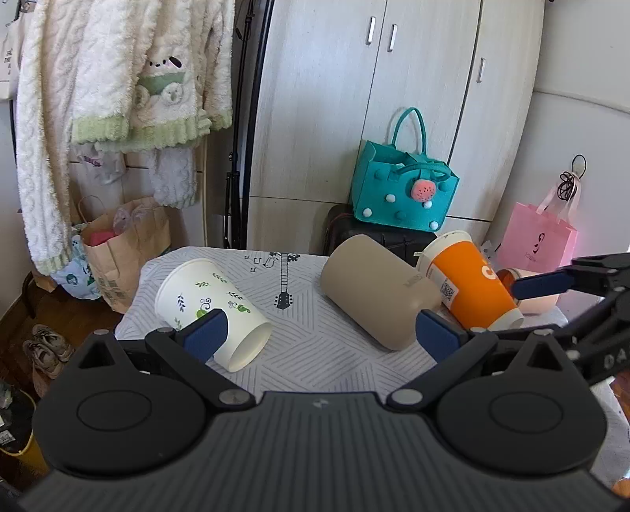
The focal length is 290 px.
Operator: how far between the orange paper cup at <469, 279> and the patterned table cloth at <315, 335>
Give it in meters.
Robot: 0.177 meters
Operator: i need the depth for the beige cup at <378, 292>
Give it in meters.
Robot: 0.250 meters
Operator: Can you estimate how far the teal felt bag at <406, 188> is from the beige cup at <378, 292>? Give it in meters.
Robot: 0.611 meters
